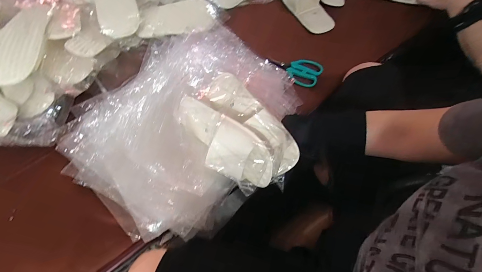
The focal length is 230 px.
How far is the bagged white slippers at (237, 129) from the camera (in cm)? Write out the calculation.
Edge pixels: (183, 96), (269, 184)
Real span ≈ 24.5 cm
Span in pixels = √((269 − 183)² + (184 − 96)²) = 123 px
Depth = focal length × real span / span in pixels = 230 × 24.5 / 123 = 45.8 cm
